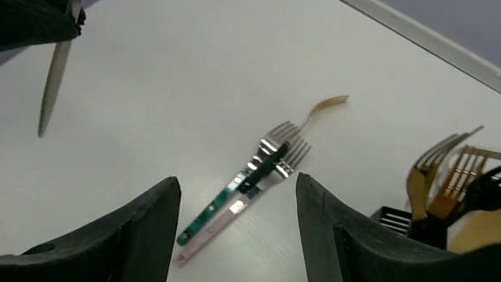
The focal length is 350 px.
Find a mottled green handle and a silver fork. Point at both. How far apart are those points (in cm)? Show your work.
Mottled green handle: at (227, 192), depth ≈ 42.6 cm
Silver fork: at (299, 148), depth ≈ 44.6 cm
Offset across the image ≈ 10.5 cm
Depth offset = 44.6 − 42.6 = 2.0 cm
Distance = √(offset across the image² + depth offset²) = √(10.5² + 2.0²) = 10.7 cm
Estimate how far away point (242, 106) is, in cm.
48.5
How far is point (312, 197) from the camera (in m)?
0.112
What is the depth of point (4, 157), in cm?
49.0
